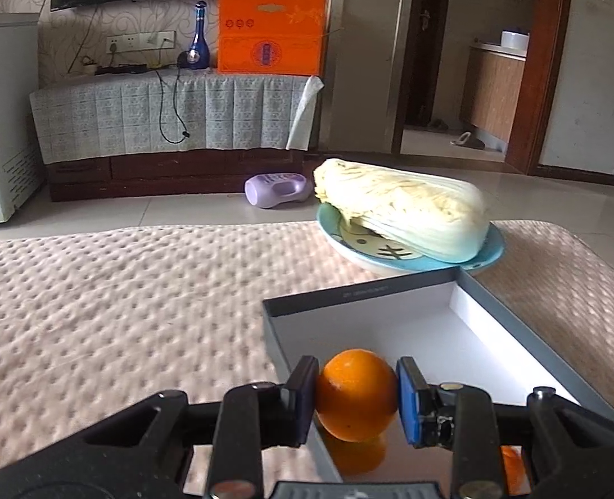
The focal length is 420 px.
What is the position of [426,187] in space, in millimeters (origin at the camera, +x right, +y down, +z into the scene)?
(120, -64, 411)

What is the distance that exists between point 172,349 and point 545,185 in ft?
8.691

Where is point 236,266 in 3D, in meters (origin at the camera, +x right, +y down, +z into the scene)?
(-0.069, 0.016, 0.412)

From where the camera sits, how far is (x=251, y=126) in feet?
5.413

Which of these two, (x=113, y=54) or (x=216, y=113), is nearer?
(x=216, y=113)

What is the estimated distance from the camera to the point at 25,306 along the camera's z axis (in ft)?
1.094

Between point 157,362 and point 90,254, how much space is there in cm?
19.0

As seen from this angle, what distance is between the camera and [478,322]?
326 millimetres

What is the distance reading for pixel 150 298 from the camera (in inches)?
14.29

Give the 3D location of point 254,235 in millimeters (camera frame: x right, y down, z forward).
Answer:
(-58, -16, 465)

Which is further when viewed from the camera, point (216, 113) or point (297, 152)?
point (297, 152)

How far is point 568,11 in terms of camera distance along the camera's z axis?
188.7 centimetres

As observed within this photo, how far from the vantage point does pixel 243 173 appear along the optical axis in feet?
5.692

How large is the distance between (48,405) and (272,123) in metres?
1.540

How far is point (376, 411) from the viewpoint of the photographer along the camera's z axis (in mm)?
128

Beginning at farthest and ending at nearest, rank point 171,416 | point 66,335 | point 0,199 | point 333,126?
1. point 333,126
2. point 0,199
3. point 66,335
4. point 171,416

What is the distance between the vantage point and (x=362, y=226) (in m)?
0.475

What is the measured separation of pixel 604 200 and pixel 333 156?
1.837m

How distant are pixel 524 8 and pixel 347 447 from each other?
157.90 inches

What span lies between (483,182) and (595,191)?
3.312 ft

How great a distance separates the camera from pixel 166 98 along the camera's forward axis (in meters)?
1.529

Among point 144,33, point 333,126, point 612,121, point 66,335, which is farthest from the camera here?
point 612,121
